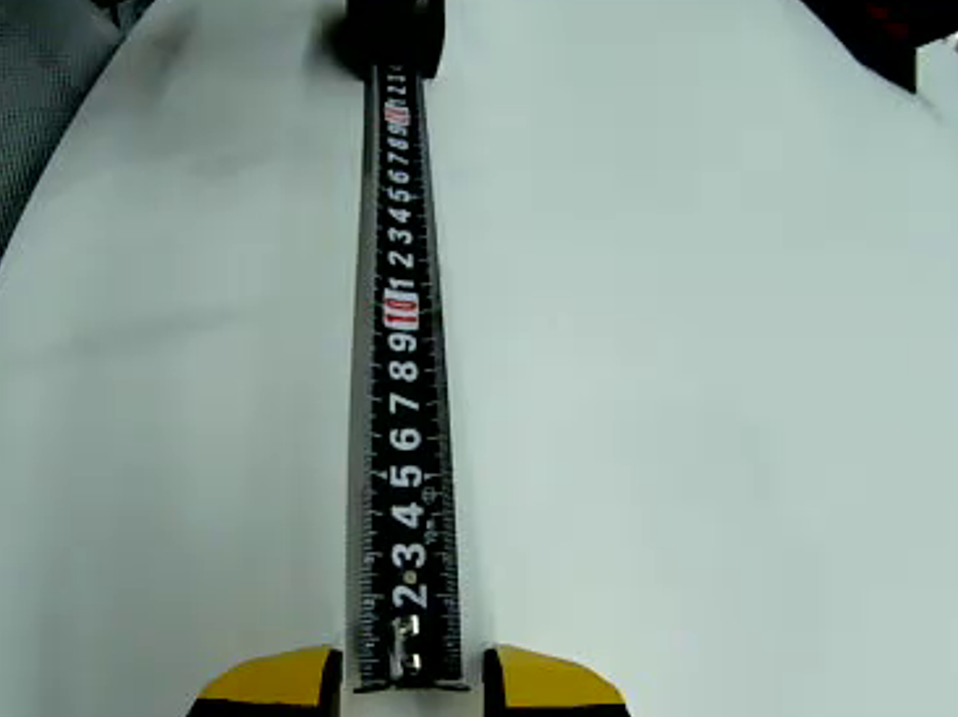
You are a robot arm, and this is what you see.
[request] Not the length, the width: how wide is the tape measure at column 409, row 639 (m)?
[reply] approx. 0.023 m
